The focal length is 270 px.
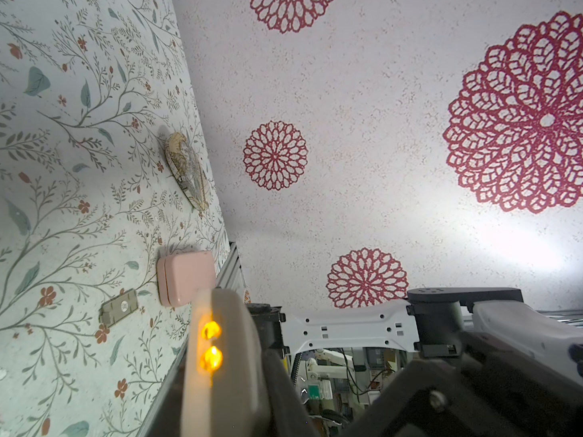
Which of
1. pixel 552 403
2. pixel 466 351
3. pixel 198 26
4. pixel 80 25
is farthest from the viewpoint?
pixel 198 26

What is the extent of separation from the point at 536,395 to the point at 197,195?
455 mm

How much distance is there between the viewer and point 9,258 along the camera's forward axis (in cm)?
16.1

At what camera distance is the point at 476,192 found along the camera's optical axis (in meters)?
0.750

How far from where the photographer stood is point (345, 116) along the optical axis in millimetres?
695

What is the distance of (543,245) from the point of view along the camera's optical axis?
786mm

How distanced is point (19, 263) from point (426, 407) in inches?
10.73

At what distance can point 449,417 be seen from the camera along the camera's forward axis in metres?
0.135

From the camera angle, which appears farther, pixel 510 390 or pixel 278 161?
pixel 278 161

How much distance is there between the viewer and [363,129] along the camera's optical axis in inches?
27.71

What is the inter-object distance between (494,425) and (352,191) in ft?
2.106

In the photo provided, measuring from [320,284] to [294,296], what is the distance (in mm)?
87

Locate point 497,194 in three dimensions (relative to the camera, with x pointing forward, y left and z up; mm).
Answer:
(750, -465, 55)

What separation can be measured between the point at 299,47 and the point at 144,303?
62.1cm

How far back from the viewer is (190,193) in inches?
18.73

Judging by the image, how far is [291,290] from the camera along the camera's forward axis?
83.7 cm

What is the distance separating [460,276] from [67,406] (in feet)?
2.848

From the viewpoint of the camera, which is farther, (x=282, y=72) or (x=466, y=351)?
(x=282, y=72)

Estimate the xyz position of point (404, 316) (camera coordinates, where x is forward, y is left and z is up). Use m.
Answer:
(0.445, -0.158, -0.134)

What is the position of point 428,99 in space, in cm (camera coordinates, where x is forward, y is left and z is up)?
(68.7, -29.9, 25.4)

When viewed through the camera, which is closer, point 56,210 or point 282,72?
point 56,210

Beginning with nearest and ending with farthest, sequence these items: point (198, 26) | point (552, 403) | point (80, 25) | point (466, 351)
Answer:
point (552, 403) < point (466, 351) < point (80, 25) < point (198, 26)

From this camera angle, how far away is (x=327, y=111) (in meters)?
0.691
